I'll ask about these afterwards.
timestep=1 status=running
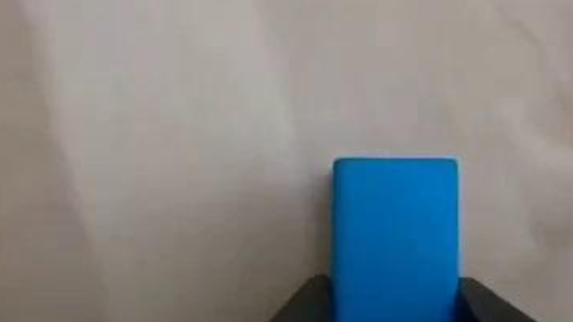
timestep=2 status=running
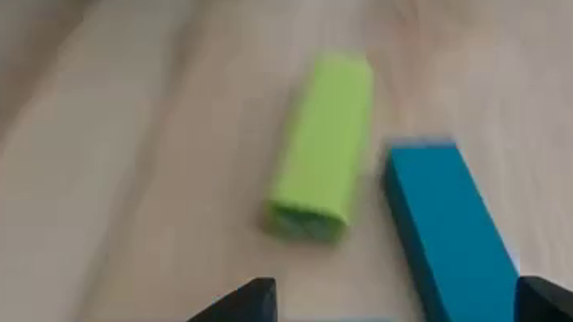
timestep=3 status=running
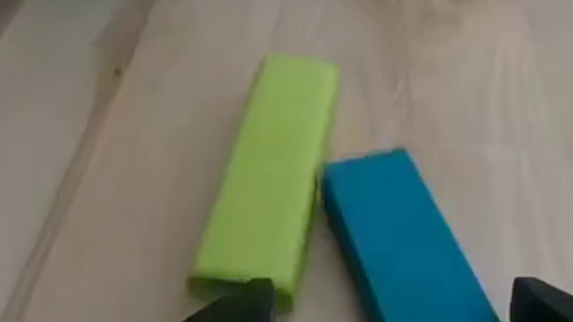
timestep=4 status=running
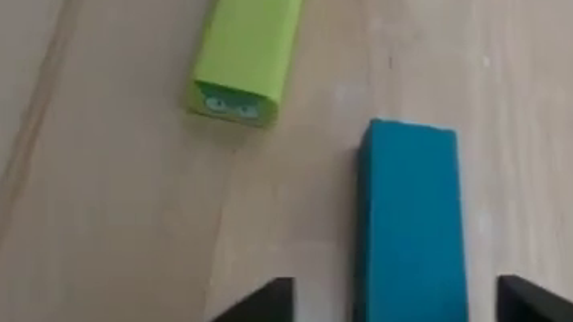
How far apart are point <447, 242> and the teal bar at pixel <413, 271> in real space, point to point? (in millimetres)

12 mm

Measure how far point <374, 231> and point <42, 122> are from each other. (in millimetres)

87 mm

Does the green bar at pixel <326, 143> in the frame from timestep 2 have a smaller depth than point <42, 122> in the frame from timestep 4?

No

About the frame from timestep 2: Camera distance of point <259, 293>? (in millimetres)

96 mm

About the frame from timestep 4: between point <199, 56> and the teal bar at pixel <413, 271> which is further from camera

Point <199, 56>

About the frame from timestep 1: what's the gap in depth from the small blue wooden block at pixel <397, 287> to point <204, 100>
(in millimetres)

20 mm

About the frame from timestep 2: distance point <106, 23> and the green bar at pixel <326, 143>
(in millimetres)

118 mm

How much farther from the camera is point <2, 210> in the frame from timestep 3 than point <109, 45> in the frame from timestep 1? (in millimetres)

34 mm

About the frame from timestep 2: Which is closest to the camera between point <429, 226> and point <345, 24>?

Point <429, 226>

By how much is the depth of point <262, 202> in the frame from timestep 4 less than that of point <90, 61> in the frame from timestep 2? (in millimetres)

75 mm

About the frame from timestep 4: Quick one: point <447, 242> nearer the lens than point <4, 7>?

Yes

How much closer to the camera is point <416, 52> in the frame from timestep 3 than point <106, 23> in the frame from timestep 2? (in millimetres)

45 mm

